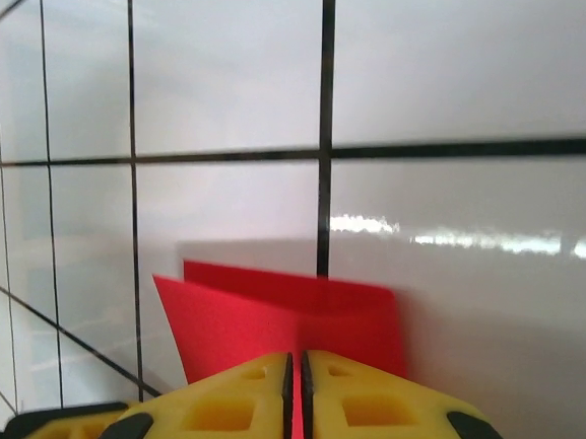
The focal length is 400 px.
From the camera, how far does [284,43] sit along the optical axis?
11.0 cm

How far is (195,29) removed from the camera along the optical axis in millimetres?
135

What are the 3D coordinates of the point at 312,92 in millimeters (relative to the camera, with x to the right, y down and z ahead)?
(5, -33, 106)

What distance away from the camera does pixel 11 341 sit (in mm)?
315

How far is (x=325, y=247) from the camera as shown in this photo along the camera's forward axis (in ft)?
0.35

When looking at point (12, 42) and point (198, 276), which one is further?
point (12, 42)

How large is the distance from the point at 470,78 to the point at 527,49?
0.01 meters

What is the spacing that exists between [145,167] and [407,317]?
0.12 m

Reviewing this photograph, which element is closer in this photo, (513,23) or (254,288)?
(513,23)

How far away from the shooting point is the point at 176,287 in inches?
5.59

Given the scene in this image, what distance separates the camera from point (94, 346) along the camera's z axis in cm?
20.8

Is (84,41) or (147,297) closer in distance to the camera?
(147,297)

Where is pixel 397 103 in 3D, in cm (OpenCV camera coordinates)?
(2.3, -2.6, 9.0)

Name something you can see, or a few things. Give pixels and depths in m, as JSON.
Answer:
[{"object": "paper", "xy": [270, 321], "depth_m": 0.108}]

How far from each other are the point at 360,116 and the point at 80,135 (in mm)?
162

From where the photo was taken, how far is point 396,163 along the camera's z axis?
0.301 ft

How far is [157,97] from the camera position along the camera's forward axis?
0.15 meters

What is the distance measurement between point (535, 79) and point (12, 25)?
30.8 cm
